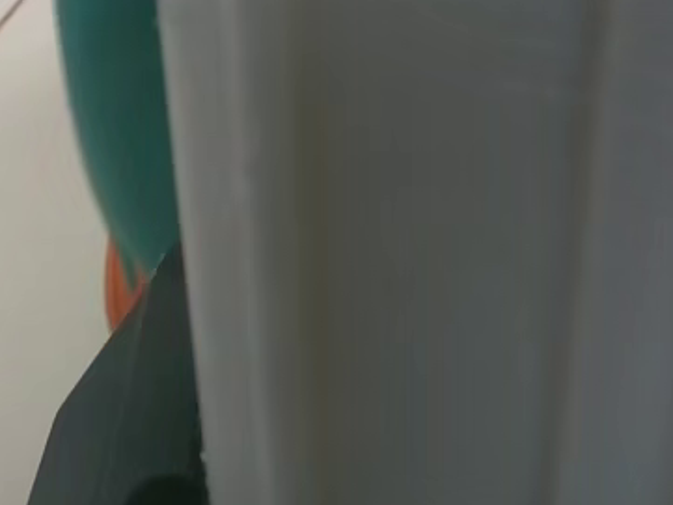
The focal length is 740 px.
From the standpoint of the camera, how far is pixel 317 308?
0.191ft

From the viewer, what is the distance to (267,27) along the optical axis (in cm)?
4.9

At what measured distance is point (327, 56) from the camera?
0.050 metres

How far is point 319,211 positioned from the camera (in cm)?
5.5

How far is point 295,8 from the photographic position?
1.91 inches

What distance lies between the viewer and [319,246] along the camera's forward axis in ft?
0.183

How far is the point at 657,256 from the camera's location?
5.5 centimetres

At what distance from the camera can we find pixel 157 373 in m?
0.064

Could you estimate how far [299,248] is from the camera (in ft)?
0.183
